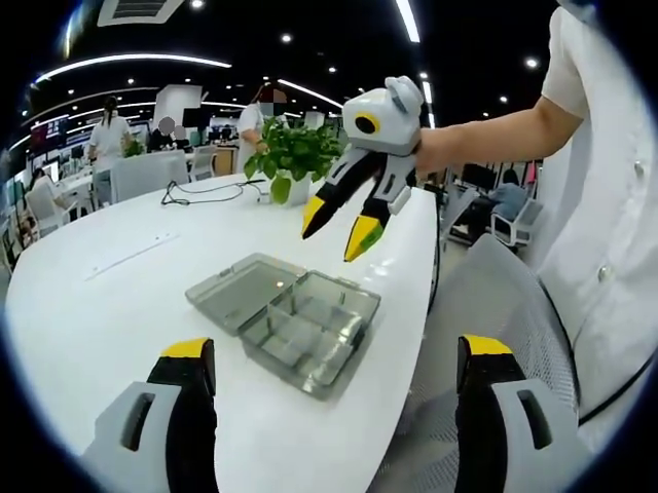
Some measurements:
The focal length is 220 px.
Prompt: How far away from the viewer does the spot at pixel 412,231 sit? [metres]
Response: ~0.694 m.

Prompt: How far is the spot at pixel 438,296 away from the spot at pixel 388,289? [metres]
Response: ~0.101 m.

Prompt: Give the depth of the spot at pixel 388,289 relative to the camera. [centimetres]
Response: ~38.9 cm.

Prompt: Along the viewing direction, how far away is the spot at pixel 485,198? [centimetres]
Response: ~215.5 cm.

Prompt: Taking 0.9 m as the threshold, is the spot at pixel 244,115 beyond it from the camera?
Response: Yes.

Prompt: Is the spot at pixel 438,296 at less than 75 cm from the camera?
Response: Yes.

